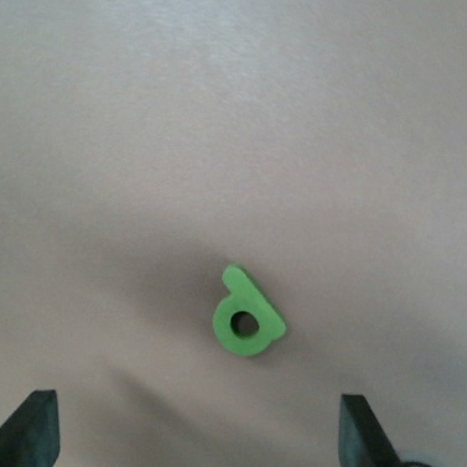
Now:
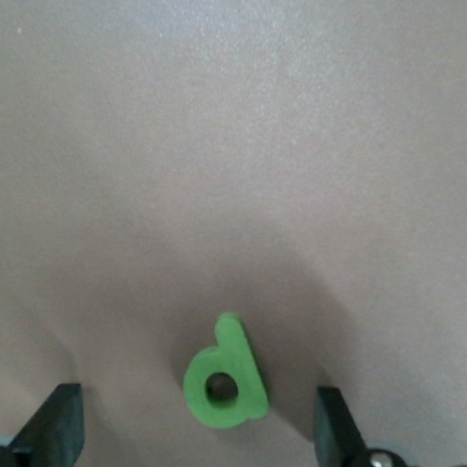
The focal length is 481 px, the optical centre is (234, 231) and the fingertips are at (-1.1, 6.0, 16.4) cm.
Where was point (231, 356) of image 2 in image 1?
[242, 296]
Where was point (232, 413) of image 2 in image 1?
[258, 339]
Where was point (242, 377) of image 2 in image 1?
[256, 309]
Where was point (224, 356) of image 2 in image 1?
[237, 298]
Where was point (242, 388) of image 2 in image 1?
[259, 318]
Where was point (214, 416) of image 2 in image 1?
[245, 346]
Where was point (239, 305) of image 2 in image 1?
[237, 256]
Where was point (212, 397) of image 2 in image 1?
[239, 332]
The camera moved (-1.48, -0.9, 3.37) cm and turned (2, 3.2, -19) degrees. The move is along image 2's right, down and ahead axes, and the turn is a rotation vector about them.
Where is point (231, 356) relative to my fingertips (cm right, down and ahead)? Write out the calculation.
Same point in image 1: (242, 296)
Lens distortion: small
Corrected for the turn = (242, 296) rotated by (-2, -3.2, 19) degrees = (191, 308)
Parallax in y = 308 − 356 = -48 px
Pixels from centre = 308 − 231 = 77 px
Depth = (focal length × move down − pixels from centre × move ahead) ÷ parallax = (481 × (-0.9) − 77 × 3.37) ÷ (-48) = (-432.9 − 259.49) ÷ (-48) = -692.39 ÷ (-48) = 14.4 cm
Right of the camera = (x − centre x) × depth ÷ focal length = (231 − 234) × 14.4 ÷ 481 = -0.1 cm
Down from the camera = (y − centre y) × depth ÷ focal length = (356 − 231) × 14.4 ÷ 481 = 3.7 cm
Offset = (right, down, depth) − fingertips = (-0.1, 3.7, 14.4) − (-1.1, 6.0, 16.4) = (1.0, -2.3, -2.0) cm
Between the fingers? no
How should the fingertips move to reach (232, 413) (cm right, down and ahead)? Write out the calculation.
Same point in image 1: (258, 339)
Lens distortion: small
Corrected for the turn = (258, 339) rotated by (-2, -3.2, 19) degrees = (192, 354)
Parallax in y = 354 − 413 = -59 px
Pixels from centre = 354 − 231 = 123 px
Depth = (focal length × move down − pixels from centre × move ahead) ÷ parallax = (481 × (-0.9) − 123 × 3.37) ÷ (-59) = (-432.9 − 414.51) ÷ (-59) = -847.41 ÷ (-59) = 14.4 cm
Right of the camera = (x − centre x) × depth ÷ focal length = (232 − 234) × 14.4 ÷ 481 = -0.1 cm
Down from the camera = (y − centre y) × depth ÷ focal length = (413 − 231) × 14.4 ÷ 481 = 5.4 cm
Offset = (right, down, depth) − fingertips = (-0.1, 5.4, 14.4) − (-1.1, 6.0, 16.4) = (1.0, -0.6, -2.0) cm
Between the fingers? yes
